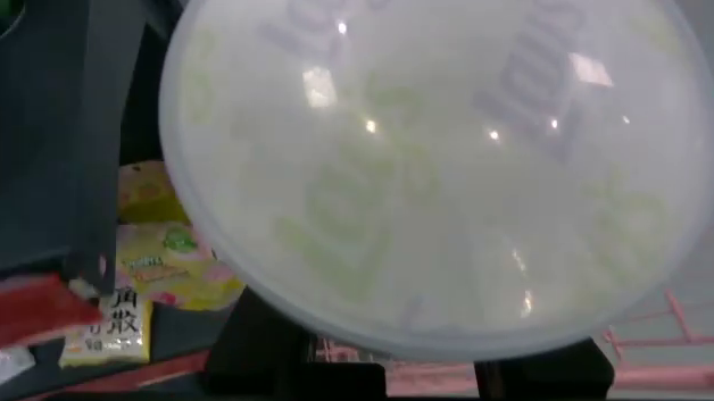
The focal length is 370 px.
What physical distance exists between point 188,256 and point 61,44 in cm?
26.3

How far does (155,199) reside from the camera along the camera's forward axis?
477 millimetres

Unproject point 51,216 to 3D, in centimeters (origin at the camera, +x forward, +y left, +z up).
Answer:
(17.4, 14.6, -0.8)

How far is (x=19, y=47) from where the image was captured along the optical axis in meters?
0.222

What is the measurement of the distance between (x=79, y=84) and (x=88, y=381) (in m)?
0.527

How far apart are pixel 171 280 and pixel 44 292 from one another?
1.064ft

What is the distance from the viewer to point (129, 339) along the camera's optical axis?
542 mm

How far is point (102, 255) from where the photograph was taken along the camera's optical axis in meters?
0.186

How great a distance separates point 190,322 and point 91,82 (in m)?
0.444

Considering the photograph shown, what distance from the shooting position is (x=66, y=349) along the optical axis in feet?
1.765

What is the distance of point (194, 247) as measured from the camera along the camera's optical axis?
423 millimetres

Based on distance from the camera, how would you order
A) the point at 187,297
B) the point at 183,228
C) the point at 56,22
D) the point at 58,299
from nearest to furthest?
the point at 58,299 < the point at 56,22 < the point at 183,228 < the point at 187,297

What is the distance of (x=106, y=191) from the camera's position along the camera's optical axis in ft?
0.659

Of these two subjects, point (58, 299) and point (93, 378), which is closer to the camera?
point (58, 299)

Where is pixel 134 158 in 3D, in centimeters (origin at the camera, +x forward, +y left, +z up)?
(45.6, 27.7, 5.2)

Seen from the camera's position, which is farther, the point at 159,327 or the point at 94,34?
the point at 159,327

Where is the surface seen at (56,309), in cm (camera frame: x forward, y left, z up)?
(17.7, 14.6, -5.3)

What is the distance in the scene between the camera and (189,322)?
0.564 meters

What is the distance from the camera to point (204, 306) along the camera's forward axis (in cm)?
54.3

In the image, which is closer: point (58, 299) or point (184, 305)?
point (58, 299)

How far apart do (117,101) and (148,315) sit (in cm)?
43.1

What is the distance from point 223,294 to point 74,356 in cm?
24.3

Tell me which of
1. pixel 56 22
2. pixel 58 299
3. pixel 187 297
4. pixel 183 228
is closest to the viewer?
pixel 58 299
